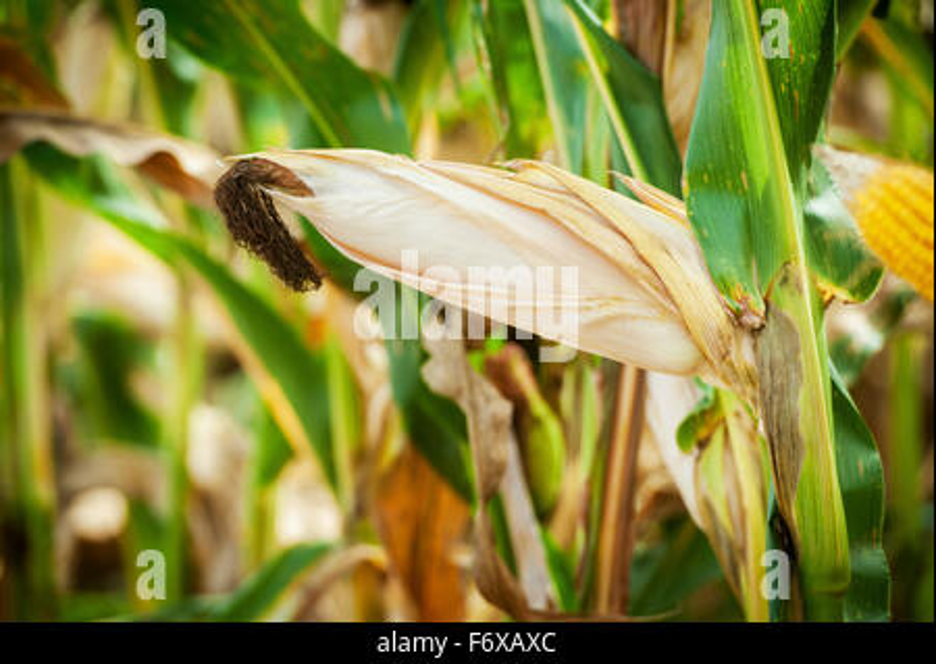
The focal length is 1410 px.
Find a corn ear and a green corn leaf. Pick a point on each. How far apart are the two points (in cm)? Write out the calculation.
Corn ear: pixel (891, 213), depth ≈ 61.8 cm
Green corn leaf: pixel (225, 288), depth ≈ 81.9 cm
Difference across the image ≈ 32.8 cm
Depth difference = 81.9 - 61.8 = 20.1 cm
Total distance = √(difference across the image² + depth difference²) = √(32.8² + 20.1²) = 38.5 cm
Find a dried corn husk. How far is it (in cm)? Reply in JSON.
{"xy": [504, 234], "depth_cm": 52.5}
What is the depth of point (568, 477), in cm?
71.4
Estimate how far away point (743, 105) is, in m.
0.53
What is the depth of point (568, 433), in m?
0.72
